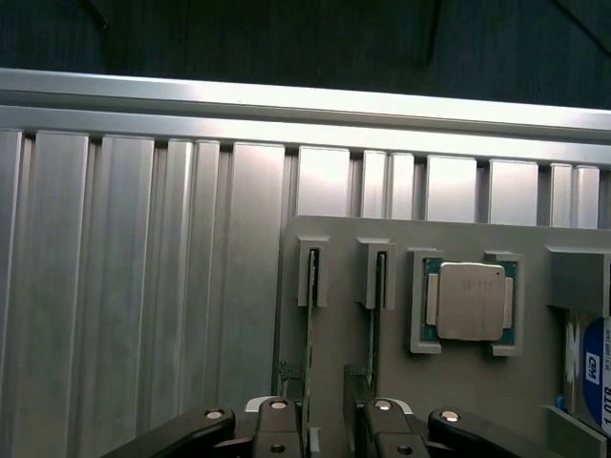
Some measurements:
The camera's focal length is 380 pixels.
distance from camera to the spot at pixel (454, 429), in cm? Use a full sentence. From where the picture was taken, the spot at pixel (454, 429) is about 9.7cm away.
distance from camera to the spot at pixel (351, 279), in cm? Use a full sentence. From the look of it, the spot at pixel (351, 279) is 22.1cm from the camera.
I'm trying to tell which is farther from the camera, the spot at pixel (193, 15) or the spot at pixel (177, 284). Use a full sentence. Comparing how far the spot at pixel (193, 15) and the spot at pixel (177, 284) are from the camera, the farther is the spot at pixel (193, 15).
How far apart, point to point, are the spot at pixel (440, 124) and the spot at pixel (267, 307), in cm? Reply in plain English. Straight-line distance, the spot at pixel (440, 124) to the spot at pixel (267, 307): 15.7cm.
How far off is the spot at pixel (267, 307) from whoever took this picture, in cm? Use a full sentence. Along the camera's viewing axis, the spot at pixel (267, 307) is 22.5cm out.
Quick one: depth of the spot at pixel (264, 250), in cm? Tell me briefly. The depth at the spot at pixel (264, 250) is 22.7cm.
Distance, the spot at pixel (193, 15) to the spot at pixel (351, 279), in cm? Use a full sentence. As the crow flies, the spot at pixel (193, 15) to the spot at pixel (351, 279) is 115.0cm.
What's the depth of the spot at pixel (440, 124) in this frame, in cm? Use a full sentence. Relative to the camera, the spot at pixel (440, 124) sits at a depth of 23.7cm.
